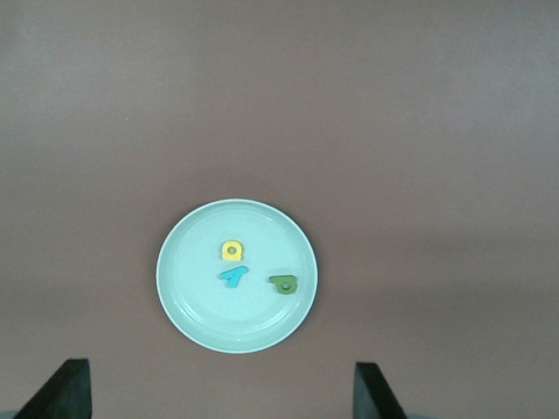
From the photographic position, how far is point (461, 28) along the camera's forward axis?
53.9cm

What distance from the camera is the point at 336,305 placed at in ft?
1.929

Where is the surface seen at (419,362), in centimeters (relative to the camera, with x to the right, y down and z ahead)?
(18.5, 20.4, 60.6)

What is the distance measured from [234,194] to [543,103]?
1.285ft

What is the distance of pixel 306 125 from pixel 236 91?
0.313ft

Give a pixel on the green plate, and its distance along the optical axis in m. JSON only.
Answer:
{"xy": [186, 317], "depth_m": 0.570}

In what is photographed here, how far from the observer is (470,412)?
62.0cm

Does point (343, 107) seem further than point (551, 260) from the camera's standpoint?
No

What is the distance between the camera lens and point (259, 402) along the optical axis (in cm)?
60.7

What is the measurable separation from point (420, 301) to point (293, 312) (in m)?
0.166

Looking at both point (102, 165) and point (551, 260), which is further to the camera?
point (551, 260)

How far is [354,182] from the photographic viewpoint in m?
0.563

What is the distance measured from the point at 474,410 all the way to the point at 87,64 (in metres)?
0.674

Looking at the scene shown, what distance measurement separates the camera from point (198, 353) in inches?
23.30

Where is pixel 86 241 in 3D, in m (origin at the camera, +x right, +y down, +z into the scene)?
(-0.247, 0.042, 0.561)

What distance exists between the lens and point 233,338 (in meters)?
0.577

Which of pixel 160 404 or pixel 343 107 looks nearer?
pixel 343 107

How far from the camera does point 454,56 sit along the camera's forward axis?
544 millimetres
